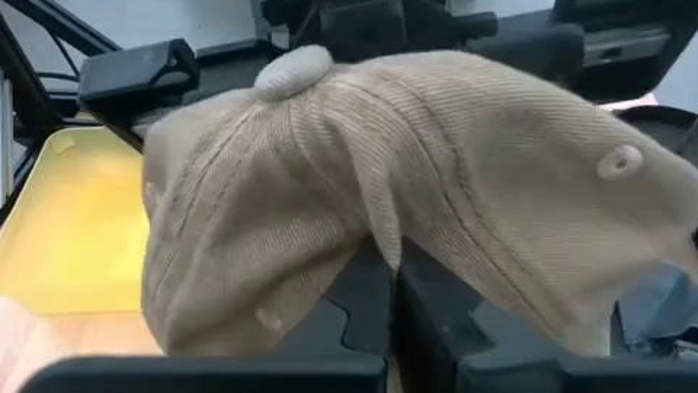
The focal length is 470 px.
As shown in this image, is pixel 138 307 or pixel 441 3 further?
pixel 138 307

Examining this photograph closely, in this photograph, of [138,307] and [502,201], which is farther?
[138,307]

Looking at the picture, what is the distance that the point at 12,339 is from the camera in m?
0.415

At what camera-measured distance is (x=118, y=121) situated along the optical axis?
6.26 inches

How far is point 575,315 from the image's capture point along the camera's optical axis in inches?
4.67

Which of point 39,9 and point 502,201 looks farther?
point 39,9

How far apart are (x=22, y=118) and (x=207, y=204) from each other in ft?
1.784

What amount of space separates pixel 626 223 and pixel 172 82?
0.139 metres

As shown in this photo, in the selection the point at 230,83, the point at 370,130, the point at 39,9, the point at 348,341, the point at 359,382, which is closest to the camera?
the point at 359,382

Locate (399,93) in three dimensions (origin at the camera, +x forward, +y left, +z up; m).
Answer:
(0.106, -0.011, 0.023)

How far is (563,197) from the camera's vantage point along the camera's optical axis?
118 mm

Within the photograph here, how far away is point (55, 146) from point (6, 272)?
154 mm

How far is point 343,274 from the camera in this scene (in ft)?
0.272

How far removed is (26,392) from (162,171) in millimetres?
97

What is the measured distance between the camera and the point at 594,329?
0.123 meters

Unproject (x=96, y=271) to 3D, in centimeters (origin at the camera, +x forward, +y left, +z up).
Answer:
(44.9, 24.4, -7.2)

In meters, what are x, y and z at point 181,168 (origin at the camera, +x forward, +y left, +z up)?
(0.117, 0.042, 0.007)

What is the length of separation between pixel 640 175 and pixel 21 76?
0.580 metres

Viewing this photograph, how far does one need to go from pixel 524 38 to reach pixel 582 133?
48mm

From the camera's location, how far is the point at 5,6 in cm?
45.1

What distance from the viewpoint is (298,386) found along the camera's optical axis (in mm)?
34

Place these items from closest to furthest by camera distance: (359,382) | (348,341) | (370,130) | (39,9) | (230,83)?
1. (359,382)
2. (348,341)
3. (370,130)
4. (230,83)
5. (39,9)

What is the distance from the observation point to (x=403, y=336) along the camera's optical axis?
8.4 cm
